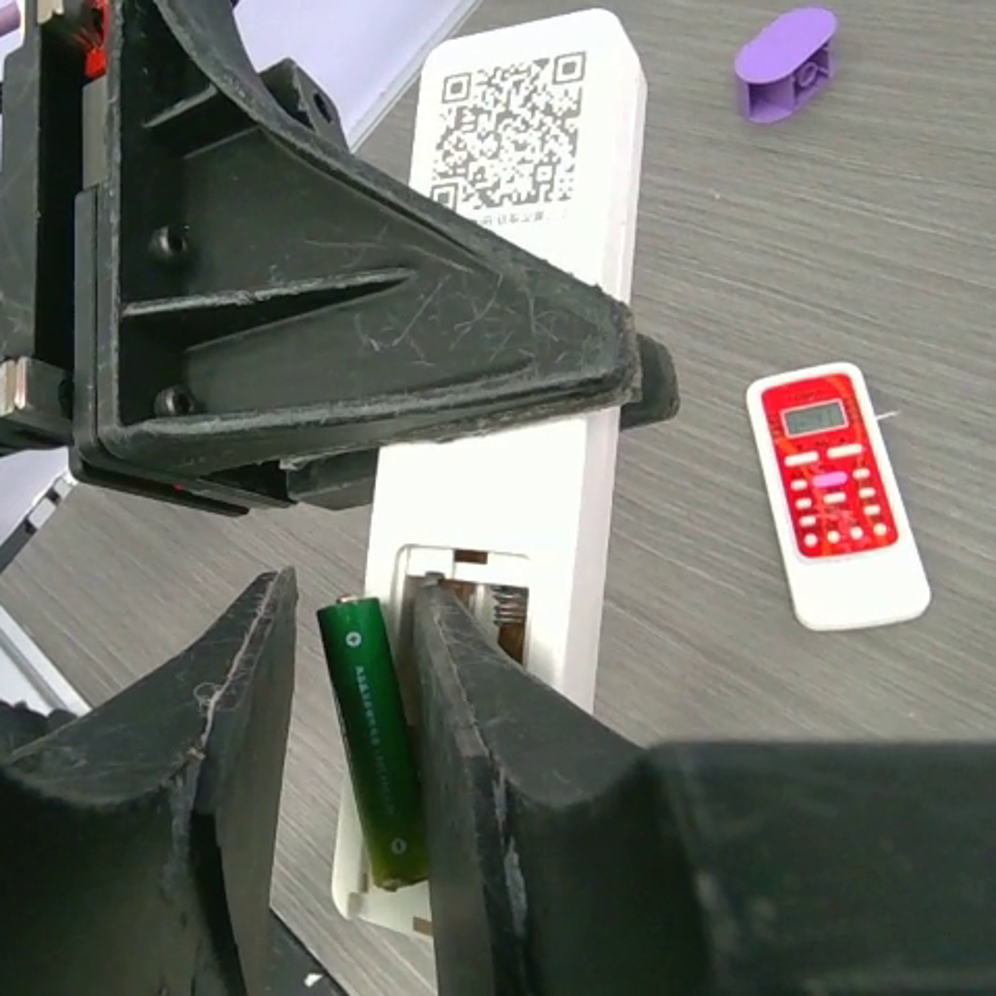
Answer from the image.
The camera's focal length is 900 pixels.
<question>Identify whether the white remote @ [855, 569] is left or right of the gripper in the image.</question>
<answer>Right</answer>
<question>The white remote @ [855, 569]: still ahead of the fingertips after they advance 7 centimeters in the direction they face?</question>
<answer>Yes</answer>
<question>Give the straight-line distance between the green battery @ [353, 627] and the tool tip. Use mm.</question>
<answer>Approx. 10 millimeters</answer>
